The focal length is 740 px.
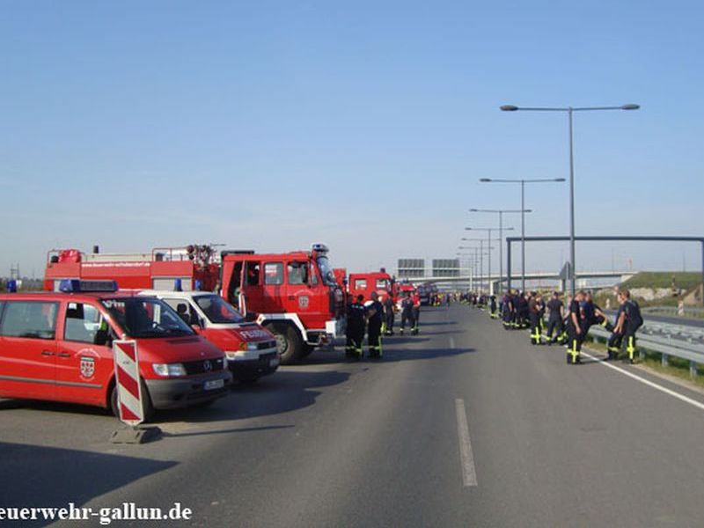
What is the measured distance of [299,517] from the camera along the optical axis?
602 centimetres

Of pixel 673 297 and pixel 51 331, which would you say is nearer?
pixel 51 331

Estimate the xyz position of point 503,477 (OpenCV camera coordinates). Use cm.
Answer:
(146, 205, 716)

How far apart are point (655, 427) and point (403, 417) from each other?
3.32 meters

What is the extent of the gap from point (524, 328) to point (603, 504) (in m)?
28.6

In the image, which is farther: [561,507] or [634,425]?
[634,425]

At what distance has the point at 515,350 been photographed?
2193 cm

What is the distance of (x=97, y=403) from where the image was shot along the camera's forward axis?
10.4m

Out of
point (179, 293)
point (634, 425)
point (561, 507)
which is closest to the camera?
point (561, 507)

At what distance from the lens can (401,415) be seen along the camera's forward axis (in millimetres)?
10694

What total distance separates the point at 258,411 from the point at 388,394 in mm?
2590

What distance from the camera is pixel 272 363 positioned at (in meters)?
14.2

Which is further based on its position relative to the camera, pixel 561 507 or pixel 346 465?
pixel 346 465

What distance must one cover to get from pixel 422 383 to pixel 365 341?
12502mm

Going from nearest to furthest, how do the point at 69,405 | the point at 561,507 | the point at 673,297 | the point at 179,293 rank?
the point at 561,507 < the point at 69,405 < the point at 179,293 < the point at 673,297

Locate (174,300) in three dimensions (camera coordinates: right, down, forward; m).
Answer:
(-3.46, 0.71, 14.53)

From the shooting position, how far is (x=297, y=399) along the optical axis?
12618mm

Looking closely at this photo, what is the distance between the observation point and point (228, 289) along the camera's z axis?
19.3m

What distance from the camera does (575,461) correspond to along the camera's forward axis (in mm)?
7767

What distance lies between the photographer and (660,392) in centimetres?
1273

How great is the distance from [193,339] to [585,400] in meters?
6.24

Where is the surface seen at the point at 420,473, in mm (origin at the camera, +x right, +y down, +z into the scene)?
(671, 2066, 7323)

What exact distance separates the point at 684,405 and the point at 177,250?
1416 centimetres
